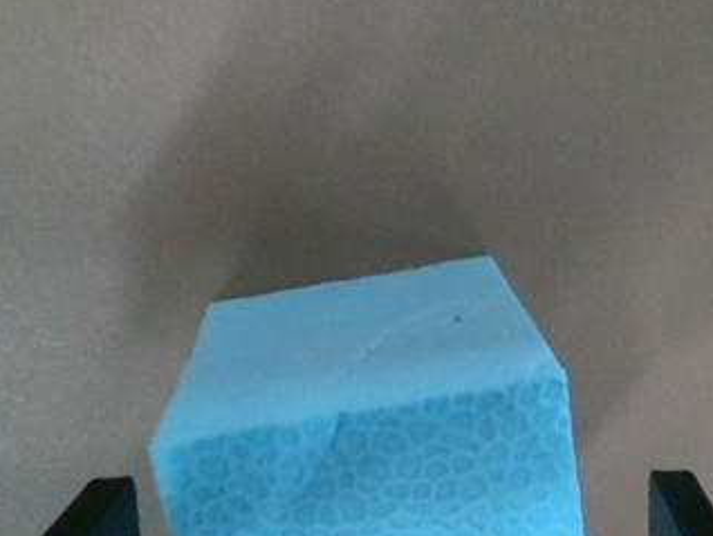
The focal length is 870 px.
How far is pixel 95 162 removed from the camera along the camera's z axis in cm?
17.4

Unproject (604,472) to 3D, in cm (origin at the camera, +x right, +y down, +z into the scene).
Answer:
(5.7, 4.6, 19.9)

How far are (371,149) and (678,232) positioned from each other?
69 millimetres

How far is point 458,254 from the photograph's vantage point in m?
0.182

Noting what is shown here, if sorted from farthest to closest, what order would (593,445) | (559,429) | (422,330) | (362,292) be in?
(593,445), (362,292), (422,330), (559,429)

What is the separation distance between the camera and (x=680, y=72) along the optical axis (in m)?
0.171

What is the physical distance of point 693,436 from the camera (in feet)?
0.645

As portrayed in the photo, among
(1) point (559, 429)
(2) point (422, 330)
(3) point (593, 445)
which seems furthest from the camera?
(3) point (593, 445)

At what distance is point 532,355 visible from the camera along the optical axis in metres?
0.130

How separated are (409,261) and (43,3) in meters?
0.086

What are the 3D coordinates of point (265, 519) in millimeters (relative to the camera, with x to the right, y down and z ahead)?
(-13, 36, 131)

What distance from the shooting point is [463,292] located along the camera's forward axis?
0.163 meters

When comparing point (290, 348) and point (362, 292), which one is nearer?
point (290, 348)

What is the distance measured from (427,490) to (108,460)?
0.292 ft

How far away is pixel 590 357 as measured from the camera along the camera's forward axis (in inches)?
7.48

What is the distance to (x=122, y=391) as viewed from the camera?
0.189 metres

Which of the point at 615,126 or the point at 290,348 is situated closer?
the point at 290,348

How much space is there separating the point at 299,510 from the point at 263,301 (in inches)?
2.29

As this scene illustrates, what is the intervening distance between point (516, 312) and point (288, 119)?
0.060m

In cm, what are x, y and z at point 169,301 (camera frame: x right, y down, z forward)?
(-3.7, 0.6, 18.3)

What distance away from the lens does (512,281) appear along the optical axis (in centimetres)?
18.4

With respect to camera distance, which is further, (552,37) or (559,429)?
(552,37)

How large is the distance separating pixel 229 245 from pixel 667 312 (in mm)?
95
